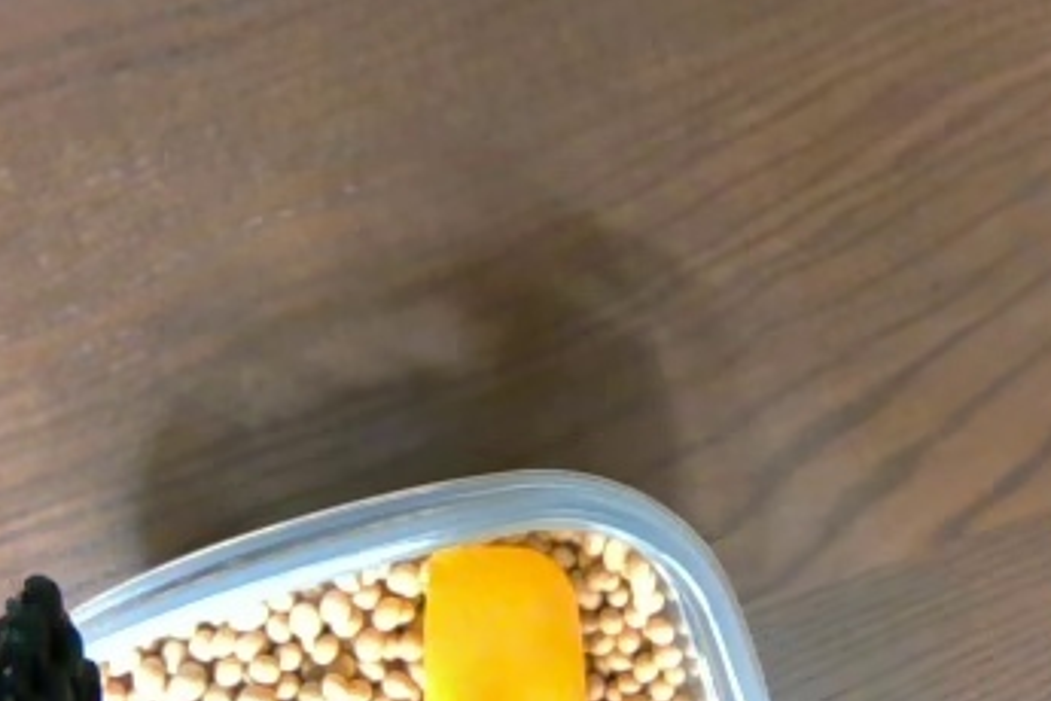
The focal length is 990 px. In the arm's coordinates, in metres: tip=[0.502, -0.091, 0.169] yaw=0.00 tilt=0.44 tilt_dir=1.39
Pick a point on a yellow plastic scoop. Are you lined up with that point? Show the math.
Yellow plastic scoop: pixel (504, 617)
Spot straight below the gripper: (491, 423)
Offset right in the picture ≈ 0.000 m
Offset up in the picture ≈ -0.029 m
Picture right, in the arm's axes = (cos(yaw), sin(yaw)) = (cos(0.00), sin(0.00)) = (1.000, 0.000)
Picture up, in the arm's axes = (-sin(yaw), cos(yaw)) = (0.000, 1.000)
Move = offset right × picture right + offset up × picture up = 0.000 × (1.000, 0.000) + (-0.029) × (0.000, 1.000) = (0.000, -0.029) m
Goal = tip + move = (0.502, -0.091) + (0.000, -0.029) = (0.502, -0.120) m
Length of the move = √(0.000² + (-0.029)²) = 0.029 m
Lined up (within 0.02 m)? 0.029 ≥ 0.02, so no
